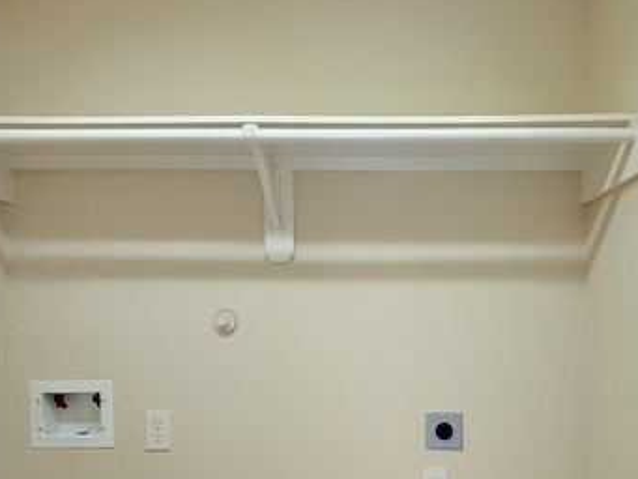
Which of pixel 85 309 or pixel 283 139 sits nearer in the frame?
pixel 283 139

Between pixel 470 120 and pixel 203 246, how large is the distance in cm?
89

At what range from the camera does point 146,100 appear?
5.54 ft

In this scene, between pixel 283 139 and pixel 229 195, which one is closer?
pixel 283 139

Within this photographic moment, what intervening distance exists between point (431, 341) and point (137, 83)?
3.93 ft

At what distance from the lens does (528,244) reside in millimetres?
1496

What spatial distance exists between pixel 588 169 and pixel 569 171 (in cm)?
8

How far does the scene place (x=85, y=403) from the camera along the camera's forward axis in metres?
1.65

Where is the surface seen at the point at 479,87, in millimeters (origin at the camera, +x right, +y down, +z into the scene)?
(503, -454, 1562)

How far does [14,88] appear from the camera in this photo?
1.75 meters

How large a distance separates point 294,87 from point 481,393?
3.64 ft

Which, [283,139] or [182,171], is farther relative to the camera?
[182,171]

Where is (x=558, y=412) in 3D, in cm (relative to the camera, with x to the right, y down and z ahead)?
(75, 54, 141)

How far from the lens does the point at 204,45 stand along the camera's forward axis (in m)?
1.69

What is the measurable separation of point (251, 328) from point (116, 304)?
430 mm

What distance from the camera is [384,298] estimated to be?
1.54 meters

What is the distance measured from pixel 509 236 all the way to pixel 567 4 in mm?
716

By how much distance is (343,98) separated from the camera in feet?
5.27

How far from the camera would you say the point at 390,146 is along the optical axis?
139 cm

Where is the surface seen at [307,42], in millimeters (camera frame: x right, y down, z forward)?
(-17, -581, 1650)

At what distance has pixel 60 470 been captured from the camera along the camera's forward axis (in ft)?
5.25
